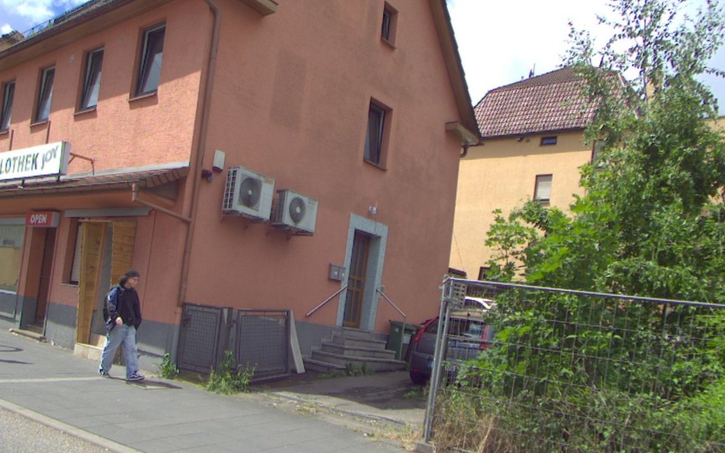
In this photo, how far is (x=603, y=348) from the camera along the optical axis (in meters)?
7.07

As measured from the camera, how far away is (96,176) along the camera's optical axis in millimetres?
12242

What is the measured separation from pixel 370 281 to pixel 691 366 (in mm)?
7912

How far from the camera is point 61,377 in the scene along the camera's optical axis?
8.58 metres

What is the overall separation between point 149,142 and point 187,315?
127 inches

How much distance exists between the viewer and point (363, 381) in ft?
39.4

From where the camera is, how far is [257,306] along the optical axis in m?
11.7

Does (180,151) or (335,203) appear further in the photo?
(335,203)

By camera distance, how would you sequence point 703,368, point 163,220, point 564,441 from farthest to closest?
point 163,220 > point 703,368 > point 564,441

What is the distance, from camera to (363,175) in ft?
47.0

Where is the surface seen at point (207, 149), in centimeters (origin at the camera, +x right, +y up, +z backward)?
(-265, 127, -1085)

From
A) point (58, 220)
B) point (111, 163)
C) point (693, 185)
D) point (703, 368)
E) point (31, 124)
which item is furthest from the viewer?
point (31, 124)

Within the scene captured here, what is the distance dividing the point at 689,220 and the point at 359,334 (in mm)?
7370

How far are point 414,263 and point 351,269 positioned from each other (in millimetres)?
2483

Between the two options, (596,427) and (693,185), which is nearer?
(596,427)

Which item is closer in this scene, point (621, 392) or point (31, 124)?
point (621, 392)

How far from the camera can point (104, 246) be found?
11.7 m

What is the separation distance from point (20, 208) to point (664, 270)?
41.6 ft

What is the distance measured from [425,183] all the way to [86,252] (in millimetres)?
8397

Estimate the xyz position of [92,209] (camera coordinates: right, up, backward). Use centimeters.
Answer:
(-530, 35, -1208)

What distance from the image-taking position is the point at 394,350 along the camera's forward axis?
14728 mm

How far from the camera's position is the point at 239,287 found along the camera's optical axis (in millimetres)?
11394

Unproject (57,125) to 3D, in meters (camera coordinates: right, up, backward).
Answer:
(-6.78, 2.19, -13.77)
